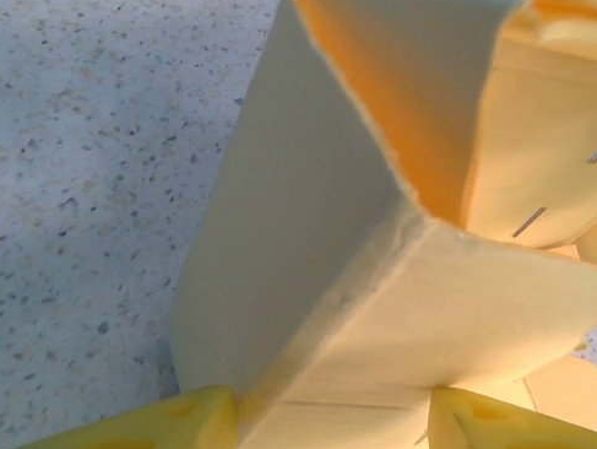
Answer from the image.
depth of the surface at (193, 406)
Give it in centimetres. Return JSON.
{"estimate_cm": 8.1}
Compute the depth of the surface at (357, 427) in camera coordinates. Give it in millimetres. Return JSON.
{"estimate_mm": 102}
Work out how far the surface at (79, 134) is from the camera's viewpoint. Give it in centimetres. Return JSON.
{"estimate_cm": 17.4}
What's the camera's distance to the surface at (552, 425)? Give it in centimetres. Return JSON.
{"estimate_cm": 7.0}
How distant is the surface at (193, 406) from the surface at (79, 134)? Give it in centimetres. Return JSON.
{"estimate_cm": 12.7}
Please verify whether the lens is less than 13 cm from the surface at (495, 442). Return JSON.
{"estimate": true}
